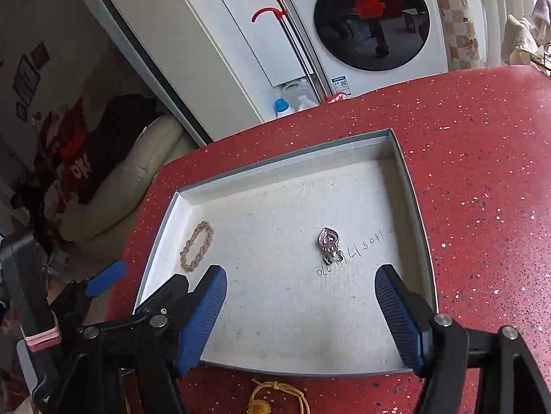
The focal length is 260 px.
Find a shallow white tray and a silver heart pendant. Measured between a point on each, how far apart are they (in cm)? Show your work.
Shallow white tray: at (422, 253), depth ~ 16.3 cm
Silver heart pendant: at (329, 243), depth ~ 21.5 cm
Offset across the image ~ 6.1 cm
Depth offset = 21.5 - 16.3 = 5.2 cm
Distance = sqrt(offset across the image**2 + depth offset**2) = sqrt(6.1**2 + 5.2**2) = 8.0 cm
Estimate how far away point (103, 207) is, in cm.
89.6
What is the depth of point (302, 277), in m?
0.213
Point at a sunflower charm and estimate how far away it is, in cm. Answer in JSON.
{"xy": [258, 410], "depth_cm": 14.8}
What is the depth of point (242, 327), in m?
0.205
